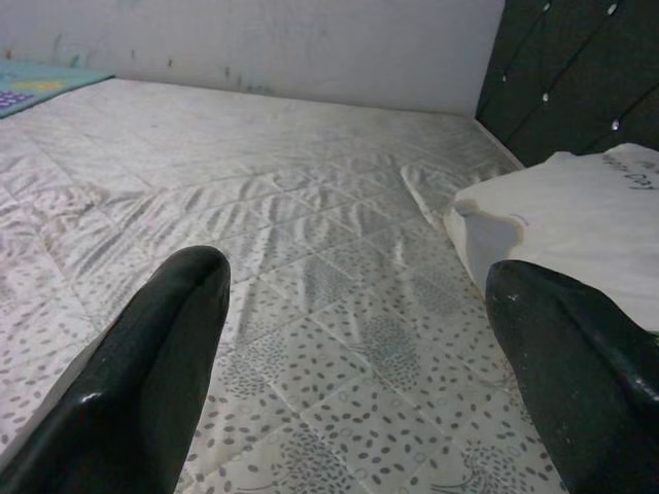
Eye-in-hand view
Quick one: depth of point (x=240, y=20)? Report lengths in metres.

1.242 m

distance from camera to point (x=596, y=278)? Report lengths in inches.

14.5 in

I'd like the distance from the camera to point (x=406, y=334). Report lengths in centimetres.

47.3 cm

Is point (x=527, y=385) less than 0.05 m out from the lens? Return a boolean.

False

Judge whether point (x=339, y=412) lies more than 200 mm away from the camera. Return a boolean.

True

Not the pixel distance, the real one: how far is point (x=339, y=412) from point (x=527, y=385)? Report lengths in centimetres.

31.7 cm

